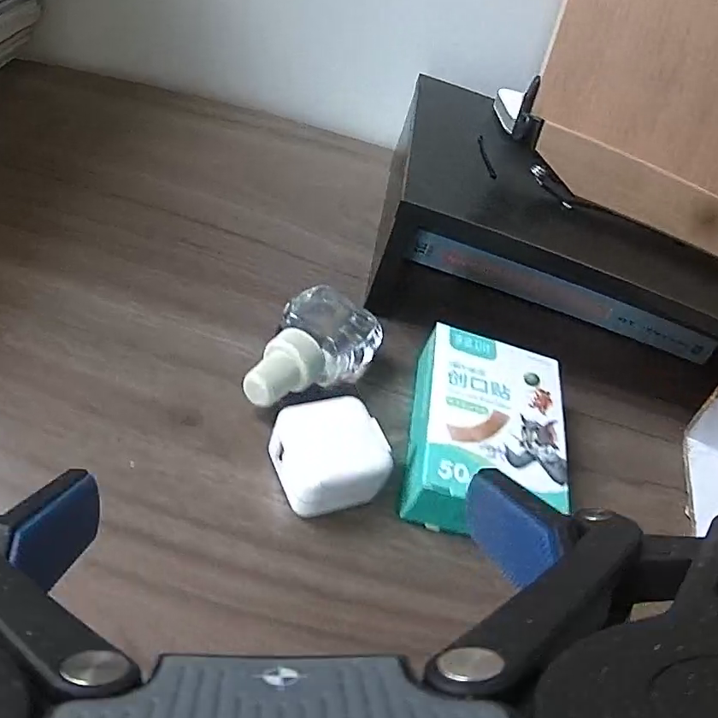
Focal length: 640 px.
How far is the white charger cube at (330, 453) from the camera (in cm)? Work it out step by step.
True size ≈ 4.7 cm
Opposite edges: (317, 400), (344, 507)
Size in pixels = √((344 - 317)² + (507 - 400)²) = 110 px
Depth = focal length · true size / size in pixels = 640 · 4.7 / 110 = 27.3 cm
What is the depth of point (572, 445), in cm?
31.9
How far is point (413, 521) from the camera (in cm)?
27.0
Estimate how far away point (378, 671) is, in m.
0.060
